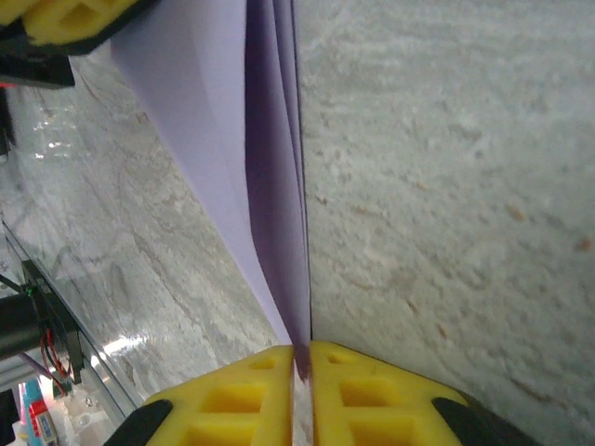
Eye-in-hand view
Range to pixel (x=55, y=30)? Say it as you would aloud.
Four inches.
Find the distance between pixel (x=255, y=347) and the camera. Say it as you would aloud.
Five inches.
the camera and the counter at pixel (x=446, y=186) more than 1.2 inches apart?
Yes.
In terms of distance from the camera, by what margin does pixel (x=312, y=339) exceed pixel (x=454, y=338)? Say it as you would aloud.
One inch.
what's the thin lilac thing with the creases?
a folded sheet of paper or similar
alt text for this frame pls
Yellow gripper fingers pinch the tip of a folded sheet above a grey speckled surface.
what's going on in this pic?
A gripper with yellow fingers is holding the pointed end of a folded purple sheet over a grey stone-look surface, with some wiring and hardware off to the left.
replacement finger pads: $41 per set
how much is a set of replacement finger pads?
$41
